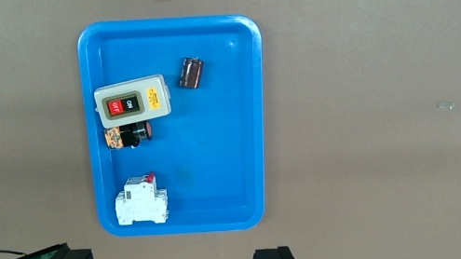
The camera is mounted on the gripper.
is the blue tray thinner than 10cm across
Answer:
nope
